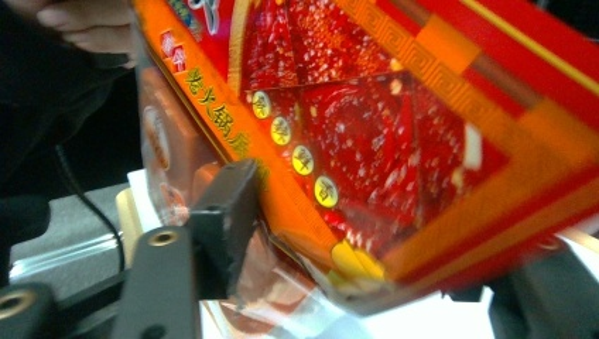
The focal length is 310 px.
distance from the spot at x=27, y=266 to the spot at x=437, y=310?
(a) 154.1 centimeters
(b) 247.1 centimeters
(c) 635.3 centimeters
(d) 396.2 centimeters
(a) 154.1 centimeters
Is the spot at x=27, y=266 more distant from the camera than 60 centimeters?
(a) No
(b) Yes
(b) Yes
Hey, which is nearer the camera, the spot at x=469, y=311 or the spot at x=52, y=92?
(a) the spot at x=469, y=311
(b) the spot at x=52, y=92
(b) the spot at x=52, y=92
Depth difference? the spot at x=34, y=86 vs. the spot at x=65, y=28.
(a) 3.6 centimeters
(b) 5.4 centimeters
(a) 3.6 centimeters
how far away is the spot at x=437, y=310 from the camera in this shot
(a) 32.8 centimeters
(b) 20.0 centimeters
(a) 32.8 centimeters
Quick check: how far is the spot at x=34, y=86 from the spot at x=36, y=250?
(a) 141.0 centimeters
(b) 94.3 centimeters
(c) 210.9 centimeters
(a) 141.0 centimeters
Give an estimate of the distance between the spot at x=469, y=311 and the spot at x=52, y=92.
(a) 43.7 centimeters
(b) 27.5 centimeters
(a) 43.7 centimeters
